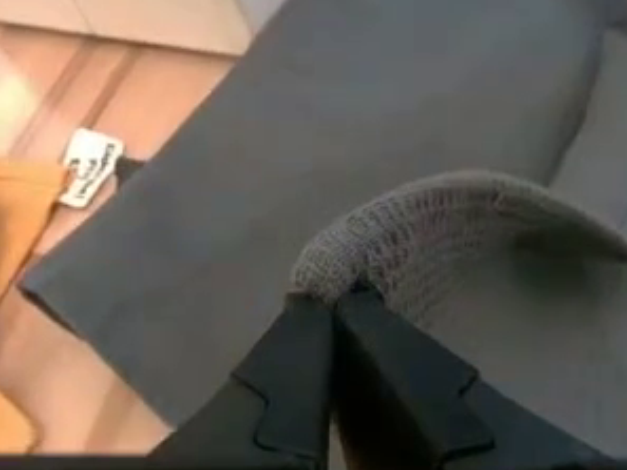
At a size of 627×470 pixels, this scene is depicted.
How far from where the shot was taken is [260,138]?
0.331 m

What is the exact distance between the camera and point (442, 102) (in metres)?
0.335

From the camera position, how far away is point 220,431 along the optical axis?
6.4cm

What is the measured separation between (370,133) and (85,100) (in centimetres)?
21.2

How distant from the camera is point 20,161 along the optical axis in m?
0.415

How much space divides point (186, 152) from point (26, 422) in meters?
0.147

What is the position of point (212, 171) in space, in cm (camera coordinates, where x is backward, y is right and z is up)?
(-31.8, -4.8, 3.0)

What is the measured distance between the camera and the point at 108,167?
39.6 cm

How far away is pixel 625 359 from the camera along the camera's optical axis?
0.262 metres

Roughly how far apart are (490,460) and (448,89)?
296mm

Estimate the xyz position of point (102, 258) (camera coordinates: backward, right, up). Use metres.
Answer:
(-0.288, -0.091, -0.010)

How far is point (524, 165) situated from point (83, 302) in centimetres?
20.4

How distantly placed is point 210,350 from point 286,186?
0.084m

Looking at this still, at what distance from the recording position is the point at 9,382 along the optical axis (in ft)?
1.087

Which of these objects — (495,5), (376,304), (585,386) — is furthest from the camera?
(495,5)

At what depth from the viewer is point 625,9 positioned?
337 mm

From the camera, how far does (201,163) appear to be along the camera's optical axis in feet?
1.047

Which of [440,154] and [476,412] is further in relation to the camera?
[440,154]

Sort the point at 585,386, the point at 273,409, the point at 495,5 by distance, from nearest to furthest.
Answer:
the point at 273,409, the point at 585,386, the point at 495,5

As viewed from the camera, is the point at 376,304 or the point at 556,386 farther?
the point at 556,386

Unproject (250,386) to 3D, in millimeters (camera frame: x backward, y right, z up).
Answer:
(-74, -7, -16)

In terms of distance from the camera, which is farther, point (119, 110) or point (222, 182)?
point (119, 110)

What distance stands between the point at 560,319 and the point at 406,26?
6.94 inches
